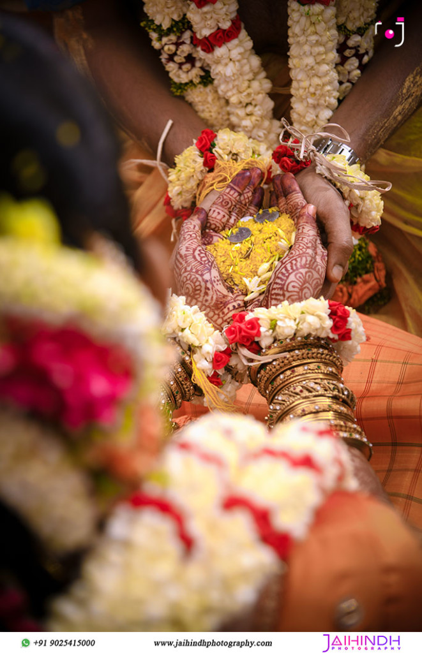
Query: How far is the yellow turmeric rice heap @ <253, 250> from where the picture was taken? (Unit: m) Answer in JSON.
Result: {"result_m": 0.709}
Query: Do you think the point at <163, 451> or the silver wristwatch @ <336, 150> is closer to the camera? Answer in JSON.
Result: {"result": "point at <163, 451>"}
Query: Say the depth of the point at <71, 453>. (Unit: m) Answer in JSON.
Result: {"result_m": 0.356}
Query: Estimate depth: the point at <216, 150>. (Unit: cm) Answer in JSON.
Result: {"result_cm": 78.4}
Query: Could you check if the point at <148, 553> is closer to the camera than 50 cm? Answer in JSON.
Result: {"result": true}
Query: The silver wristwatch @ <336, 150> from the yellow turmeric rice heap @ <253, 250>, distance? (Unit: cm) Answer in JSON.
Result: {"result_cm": 16.3}
